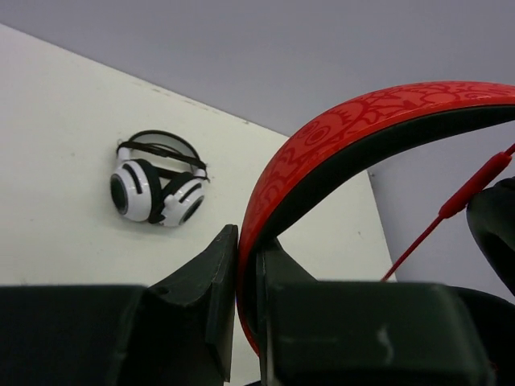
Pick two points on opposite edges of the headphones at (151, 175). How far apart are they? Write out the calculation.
Real size: about 14.0 cm
Endpoints: (115, 168), (203, 187)
Size in pixels = sqrt((203 - 115)^2 + (187 - 168)^2) = 90 px
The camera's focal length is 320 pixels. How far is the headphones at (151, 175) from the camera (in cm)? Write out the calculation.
Distance from the camera = focal length * real size / size in pixels = 320 * 14.0 / 90 = 49.8 cm
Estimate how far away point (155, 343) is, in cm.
4.4
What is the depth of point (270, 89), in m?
0.74
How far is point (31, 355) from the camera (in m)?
0.03
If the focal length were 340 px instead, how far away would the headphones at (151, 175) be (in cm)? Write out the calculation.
Distance from the camera = focal length * real size / size in pixels = 340 * 14.0 / 90 = 52.9 cm
